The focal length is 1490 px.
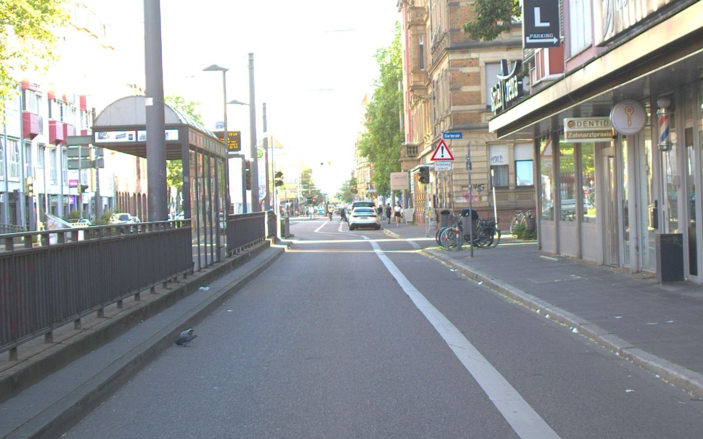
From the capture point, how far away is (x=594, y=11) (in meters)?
27.7

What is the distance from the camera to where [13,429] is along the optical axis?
369 inches

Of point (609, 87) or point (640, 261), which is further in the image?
point (640, 261)

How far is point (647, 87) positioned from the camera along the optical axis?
24439mm

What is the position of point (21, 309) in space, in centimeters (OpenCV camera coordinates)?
(-251, 68, 1136)

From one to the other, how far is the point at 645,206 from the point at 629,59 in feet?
17.0

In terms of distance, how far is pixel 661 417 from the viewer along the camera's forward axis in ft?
34.7

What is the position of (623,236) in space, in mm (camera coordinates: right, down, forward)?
(5097, 317, 28022)

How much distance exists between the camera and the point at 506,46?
6763 cm

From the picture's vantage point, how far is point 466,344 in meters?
16.1

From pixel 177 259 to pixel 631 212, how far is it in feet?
32.8

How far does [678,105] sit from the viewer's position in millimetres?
22733

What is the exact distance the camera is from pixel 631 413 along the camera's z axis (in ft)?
35.4

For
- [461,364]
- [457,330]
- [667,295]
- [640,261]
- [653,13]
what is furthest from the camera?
[640,261]

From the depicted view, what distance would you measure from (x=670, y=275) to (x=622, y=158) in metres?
4.03

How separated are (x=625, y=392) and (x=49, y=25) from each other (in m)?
52.5

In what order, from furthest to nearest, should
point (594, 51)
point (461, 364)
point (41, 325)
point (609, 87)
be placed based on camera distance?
point (594, 51)
point (609, 87)
point (461, 364)
point (41, 325)

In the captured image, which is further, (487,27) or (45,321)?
(487,27)

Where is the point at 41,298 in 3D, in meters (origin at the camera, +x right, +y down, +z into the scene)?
(-2.51, 0.64, 12.07)

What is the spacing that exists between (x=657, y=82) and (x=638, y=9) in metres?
3.73

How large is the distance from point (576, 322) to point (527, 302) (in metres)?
4.71

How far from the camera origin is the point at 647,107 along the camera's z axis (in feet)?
80.1

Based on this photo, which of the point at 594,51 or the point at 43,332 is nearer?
the point at 43,332
